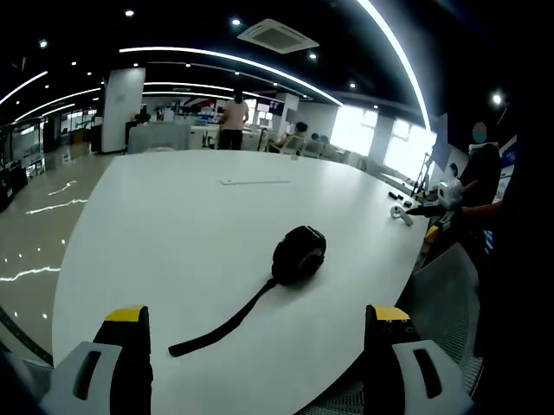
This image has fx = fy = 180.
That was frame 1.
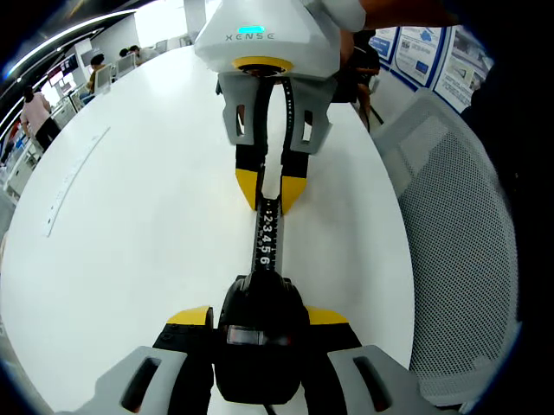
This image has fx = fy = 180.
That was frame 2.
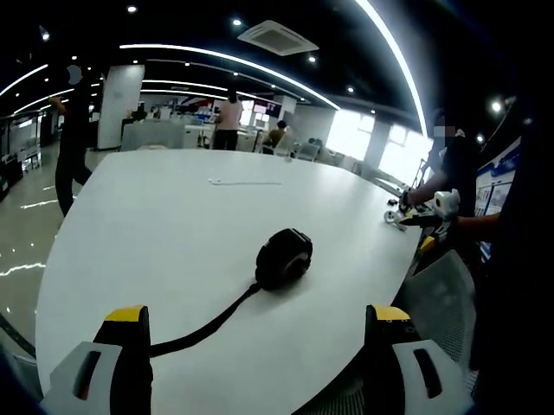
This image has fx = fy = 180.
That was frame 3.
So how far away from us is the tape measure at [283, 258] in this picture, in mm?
roughly 236 mm

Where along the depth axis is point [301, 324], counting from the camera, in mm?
roughly 221 mm

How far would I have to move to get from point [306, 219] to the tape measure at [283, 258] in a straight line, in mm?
roughly 304 mm

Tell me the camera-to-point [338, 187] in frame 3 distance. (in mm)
roughly 1017 mm

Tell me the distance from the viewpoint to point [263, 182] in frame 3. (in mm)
roughly 712 mm

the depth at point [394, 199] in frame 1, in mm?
roughly 1060 mm

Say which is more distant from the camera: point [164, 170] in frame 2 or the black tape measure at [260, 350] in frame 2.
point [164, 170] in frame 2

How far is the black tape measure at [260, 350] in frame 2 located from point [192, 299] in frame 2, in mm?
roughly 105 mm

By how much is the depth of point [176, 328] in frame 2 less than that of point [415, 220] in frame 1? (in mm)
698 mm

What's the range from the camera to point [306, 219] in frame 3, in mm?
roughly 521 mm

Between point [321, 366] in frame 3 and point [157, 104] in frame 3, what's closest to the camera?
point [321, 366] in frame 3

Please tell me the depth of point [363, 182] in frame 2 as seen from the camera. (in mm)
roughly 218 mm

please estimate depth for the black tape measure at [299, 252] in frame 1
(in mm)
roughly 249 mm

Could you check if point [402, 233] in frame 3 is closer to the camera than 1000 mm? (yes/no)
yes

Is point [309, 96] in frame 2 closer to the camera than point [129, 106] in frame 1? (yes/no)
yes

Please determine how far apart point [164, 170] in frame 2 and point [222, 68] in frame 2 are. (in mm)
roughly 174 mm

